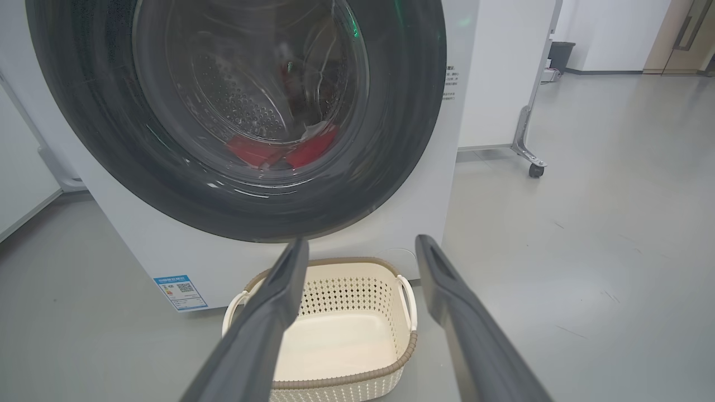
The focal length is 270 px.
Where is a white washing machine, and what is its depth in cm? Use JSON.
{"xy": [249, 118], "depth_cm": 45.2}
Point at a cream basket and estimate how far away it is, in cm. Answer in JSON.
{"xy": [348, 344], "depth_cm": 55.2}
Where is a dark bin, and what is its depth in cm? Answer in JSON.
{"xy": [559, 53], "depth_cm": 257.8}
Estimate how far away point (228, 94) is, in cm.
42.4
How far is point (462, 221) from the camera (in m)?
0.884
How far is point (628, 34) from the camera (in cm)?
250.8
